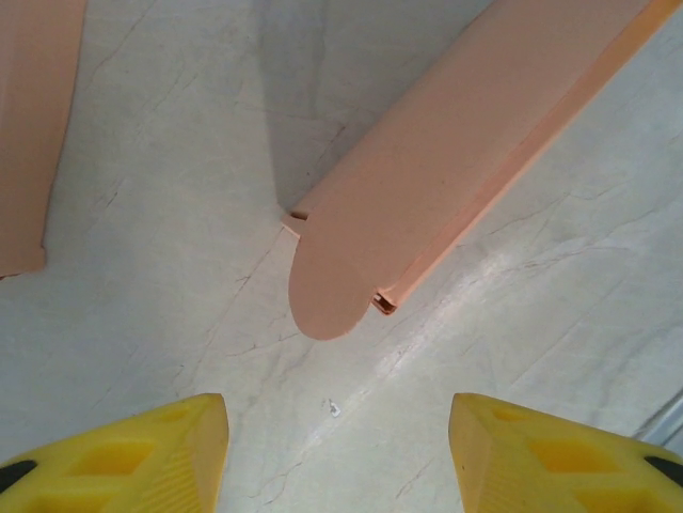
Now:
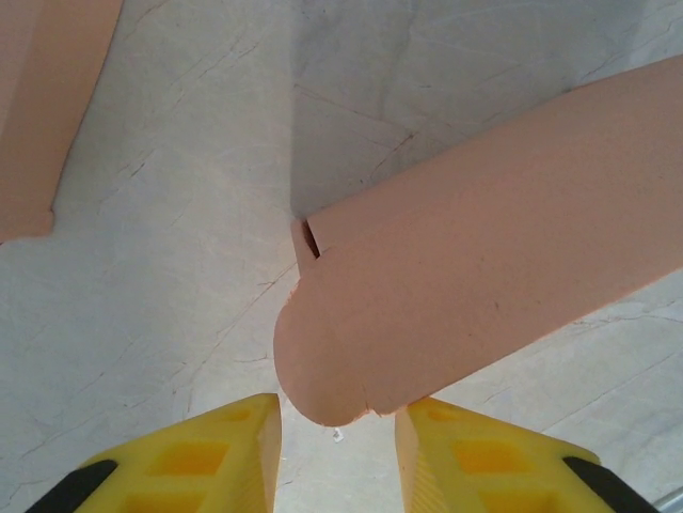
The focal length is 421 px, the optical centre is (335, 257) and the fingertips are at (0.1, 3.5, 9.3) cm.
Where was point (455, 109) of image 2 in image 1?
[375, 98]
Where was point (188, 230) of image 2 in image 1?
[165, 243]
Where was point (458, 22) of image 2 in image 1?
[362, 26]
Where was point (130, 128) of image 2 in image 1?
[100, 164]
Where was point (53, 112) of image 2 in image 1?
[31, 160]
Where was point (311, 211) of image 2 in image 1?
[270, 207]
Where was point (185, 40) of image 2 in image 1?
[135, 82]
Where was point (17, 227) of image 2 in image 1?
[15, 265]
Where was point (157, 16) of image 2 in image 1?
[108, 67]
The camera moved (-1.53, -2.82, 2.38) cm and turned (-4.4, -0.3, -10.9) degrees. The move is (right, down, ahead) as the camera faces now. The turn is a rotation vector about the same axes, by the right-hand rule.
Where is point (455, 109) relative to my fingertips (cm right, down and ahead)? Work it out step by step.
Match in image 1: (375, 98)
Lens distortion: small
Corrected for the turn = (375, 98) rotated by (4.4, 0.3, 10.9) degrees = (412, 71)
Parallax in x = 412 - 455 = -43 px
Pixels from centre = 412 - 335 = 77 px
Depth = (focal length · move right - pixels from centre · move ahead) / parallax = (421 · (-1.53) - 77 · 2.38) / (-43) = (-644.13 - 183.26) / (-43) = -827.39 / (-43) = 19.2 cm
Right of the camera = (x - centre x) · depth / focal length = (455 - 335) · 19.2 / 421 = 5.5 cm
Down from the camera = (y - centre y) · depth / focal length = (109 - 257) · 19.2 / 421 = -6.7 cm
From the fingertips = (right, down, depth) - fingertips = (5.5, -6.7, 19.2) - (0.1, 3.5, 9.3) = (5.4, -10.2, 9.9) cm
Between the fingers? no
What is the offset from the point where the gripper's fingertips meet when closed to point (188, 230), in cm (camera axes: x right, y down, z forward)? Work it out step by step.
Match in image 1: (165, 243)
Lens distortion: small
Corrected for the turn = (165, 243) rotated by (4.4, 0.3, 10.9) degrees = (175, 179)
Parallax in y = 179 - 230 = -51 px
Pixels from centre = 179 - 257 = -78 px
Depth = (focal length · move down - pixels from centre · move ahead) / parallax = (421 · (-2.82) - (-78) · 2.38) / (-51) = (-1187.22 - (-185.64)) / (-51) = -1001.58 / (-51) = 19.6 cm
Right of the camera = (x - centre x) · depth / focal length = (188 - 335) · 19.6 / 421 = -6.8 cm
Down from the camera = (y - centre y) · depth / focal length = (230 - 257) · 19.6 / 421 = -1.3 cm
From the fingertips = (right, down, depth) - fingertips = (-6.8, -1.3, 19.6) - (0.1, 3.5, 9.3) = (-6.9, -4.8, 10.3) cm
Between the fingers? no
